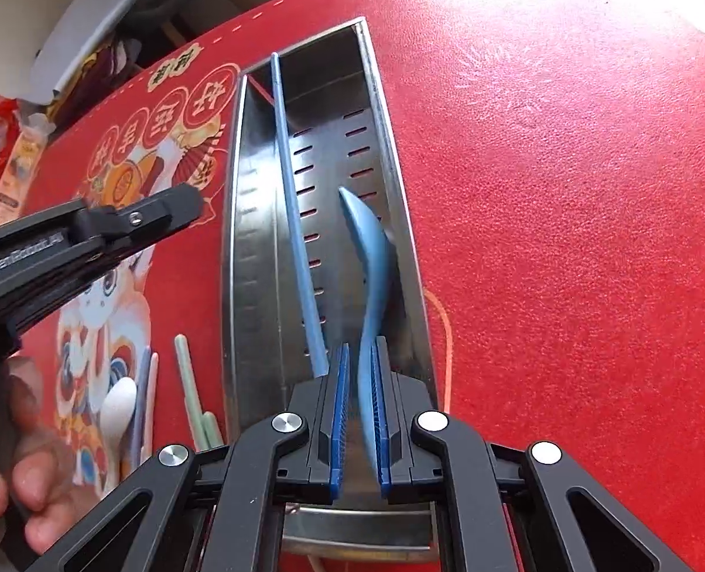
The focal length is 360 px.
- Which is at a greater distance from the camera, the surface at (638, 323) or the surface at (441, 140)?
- The surface at (441, 140)
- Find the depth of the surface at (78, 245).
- 3.3 in
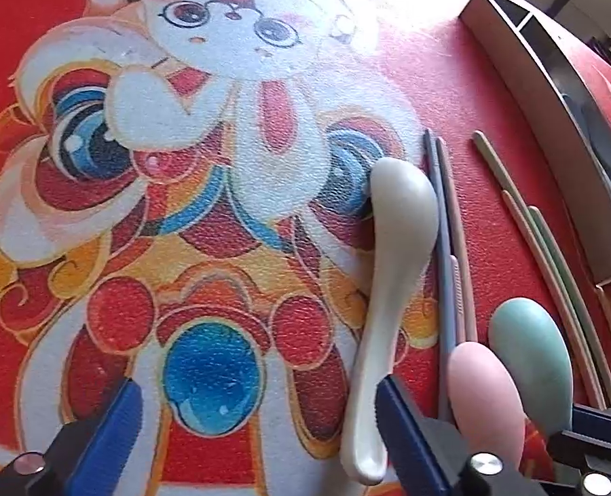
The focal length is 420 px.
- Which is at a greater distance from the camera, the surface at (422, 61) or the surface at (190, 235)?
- The surface at (422, 61)
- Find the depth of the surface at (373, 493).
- 5.3 in
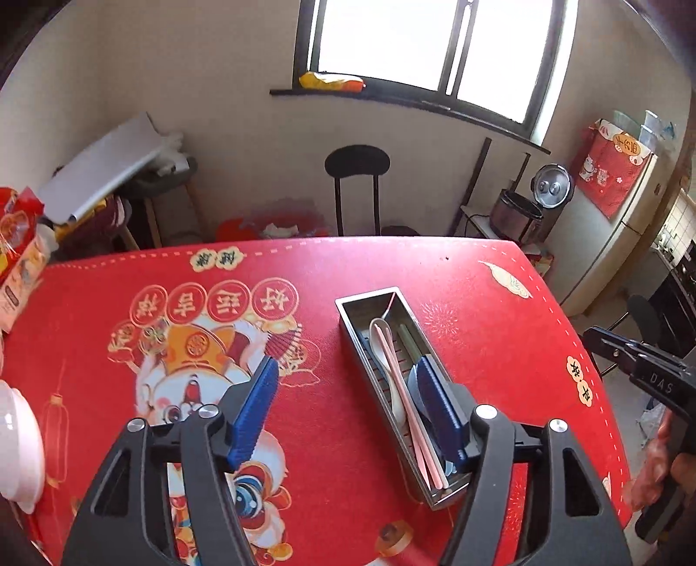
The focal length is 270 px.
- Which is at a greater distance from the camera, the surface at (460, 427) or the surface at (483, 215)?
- The surface at (483, 215)
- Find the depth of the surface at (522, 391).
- 13.0 in
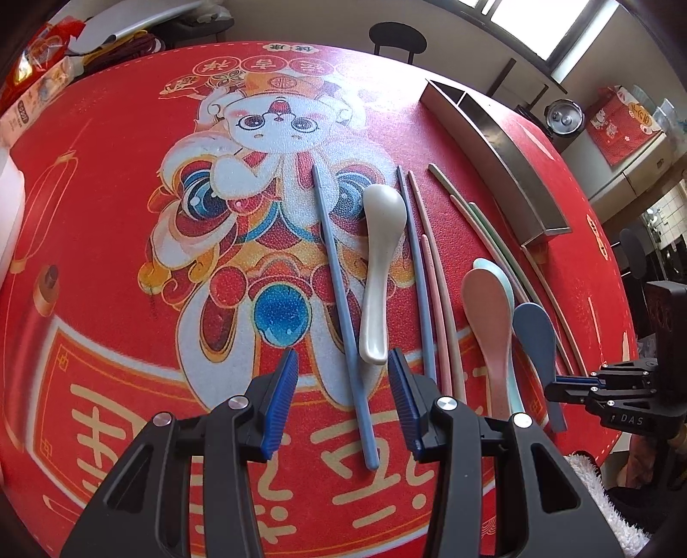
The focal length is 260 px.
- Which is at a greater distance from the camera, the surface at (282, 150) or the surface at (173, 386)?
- The surface at (282, 150)
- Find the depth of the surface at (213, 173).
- 7.2 in
